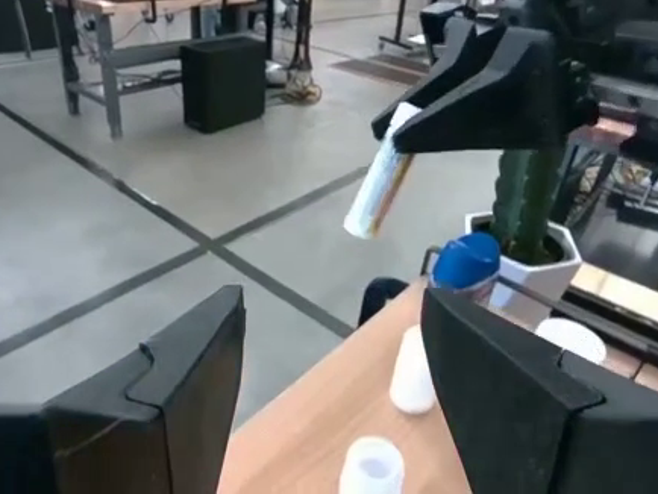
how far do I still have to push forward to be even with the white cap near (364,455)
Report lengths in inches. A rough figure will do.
4in

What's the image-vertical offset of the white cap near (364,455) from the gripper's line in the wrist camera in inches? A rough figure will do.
down: 6in

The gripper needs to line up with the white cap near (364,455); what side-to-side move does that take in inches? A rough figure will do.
right: 1in

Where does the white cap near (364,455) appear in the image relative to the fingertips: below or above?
below

